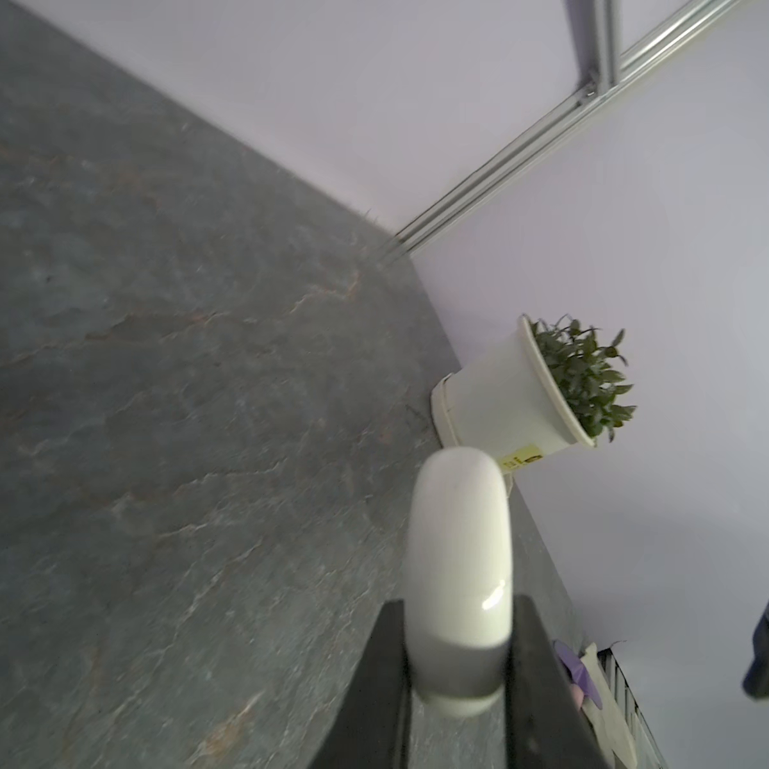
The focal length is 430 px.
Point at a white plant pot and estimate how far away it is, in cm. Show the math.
Position in the image: (500, 409)
Edge pixels: (441, 442), (554, 382)
Apparent size = sqrt((554 - 441)^2 + (442 - 382)^2) = 128 px
True size: about 14.1 cm
Depth = focal length * true size / apparent size = 430 * 14.1 / 128 = 47.4 cm
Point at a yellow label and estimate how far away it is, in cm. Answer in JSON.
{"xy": [526, 455], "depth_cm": 49.3}
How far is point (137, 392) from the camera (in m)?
0.22
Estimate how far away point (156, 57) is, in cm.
34.9
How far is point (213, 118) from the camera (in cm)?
40.8
